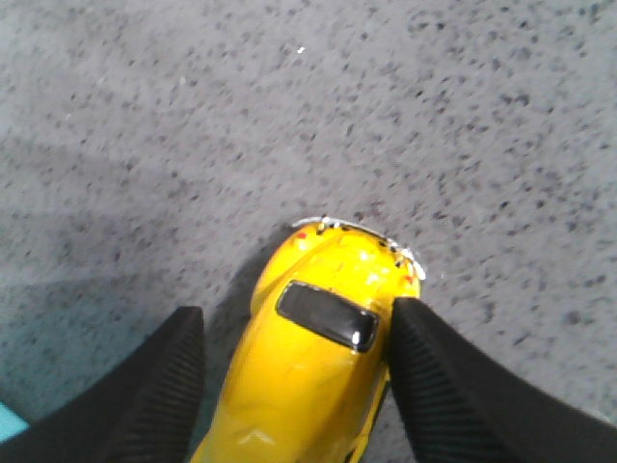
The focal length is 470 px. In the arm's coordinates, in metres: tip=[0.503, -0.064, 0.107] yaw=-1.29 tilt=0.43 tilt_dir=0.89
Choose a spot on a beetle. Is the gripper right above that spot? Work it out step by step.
Beetle: pixel (317, 377)
Where the gripper would land: (307, 347)
Offset right in the image ≈ 0.004 m
Offset up in the image ≈ -0.003 m
Image right, in the arm's axes = (cos(yaw), sin(yaw)) = (cos(-1.29), sin(-1.29)) = (0.277, -0.961)
Image up, in the arm's axes = (-sin(yaw), cos(yaw)) = (0.961, 0.277)
Move = offset right × image right + offset up × image up = 0.004 × (0.277, -0.961) + (-0.003) × (0.961, 0.277) = (-0.002, -0.005) m
Target = tip + move = (0.503, -0.064) + (-0.002, -0.005) = (0.501, -0.069) m
Length of the move = √((-0.002)² + (-0.005)²) = 0.005 m
Lined up (within 0.02 m)? 0.005 < 0.02, so yes
